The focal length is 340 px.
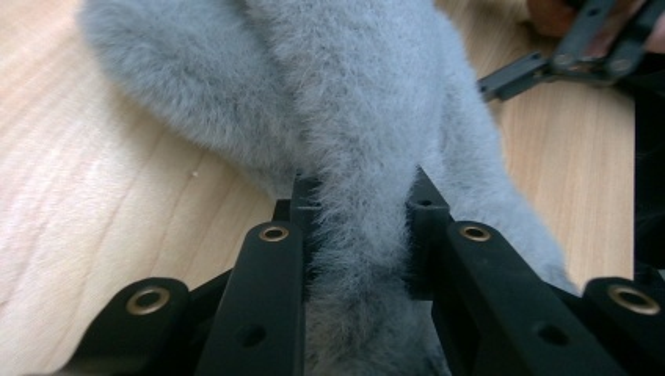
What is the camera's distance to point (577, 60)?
158mm

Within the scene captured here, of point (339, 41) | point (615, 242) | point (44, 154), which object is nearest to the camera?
point (339, 41)

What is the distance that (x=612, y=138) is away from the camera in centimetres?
25.1

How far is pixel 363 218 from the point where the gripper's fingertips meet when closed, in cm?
2.6

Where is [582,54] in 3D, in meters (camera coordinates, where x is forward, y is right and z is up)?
(0.156, 0.116, 0.062)

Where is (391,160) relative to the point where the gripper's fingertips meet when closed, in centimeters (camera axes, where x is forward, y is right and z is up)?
(-1.8, 1.1, 0.3)

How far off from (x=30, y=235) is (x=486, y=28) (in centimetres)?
27.3

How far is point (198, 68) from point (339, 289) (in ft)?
0.243

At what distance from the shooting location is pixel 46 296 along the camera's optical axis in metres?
0.098

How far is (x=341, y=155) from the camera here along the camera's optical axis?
8.8 centimetres

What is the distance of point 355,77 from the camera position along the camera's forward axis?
89mm

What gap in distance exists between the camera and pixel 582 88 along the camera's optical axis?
0.849 feet

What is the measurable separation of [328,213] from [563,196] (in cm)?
18.7

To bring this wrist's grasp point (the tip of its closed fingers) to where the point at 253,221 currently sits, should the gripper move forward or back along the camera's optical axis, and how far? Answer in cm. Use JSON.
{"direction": "forward", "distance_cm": 2.0}

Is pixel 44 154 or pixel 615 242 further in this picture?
pixel 615 242

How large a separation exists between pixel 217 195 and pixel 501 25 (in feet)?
0.781

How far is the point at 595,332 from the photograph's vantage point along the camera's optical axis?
0.058m

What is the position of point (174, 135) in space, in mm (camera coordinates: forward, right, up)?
(128, -60, 20)

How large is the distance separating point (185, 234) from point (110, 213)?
0.080 ft

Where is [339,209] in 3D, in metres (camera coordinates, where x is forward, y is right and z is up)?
(0.085, 0.002, -0.005)

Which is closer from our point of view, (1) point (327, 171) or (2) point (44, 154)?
(1) point (327, 171)

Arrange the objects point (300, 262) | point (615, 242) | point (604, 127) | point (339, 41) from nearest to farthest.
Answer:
point (300, 262), point (339, 41), point (615, 242), point (604, 127)

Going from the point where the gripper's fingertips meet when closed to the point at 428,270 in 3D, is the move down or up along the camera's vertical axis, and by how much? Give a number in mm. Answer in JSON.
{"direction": "down", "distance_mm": 25}

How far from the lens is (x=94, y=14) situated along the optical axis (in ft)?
0.314

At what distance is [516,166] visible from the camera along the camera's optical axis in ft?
0.650

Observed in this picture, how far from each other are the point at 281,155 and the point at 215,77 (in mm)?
30
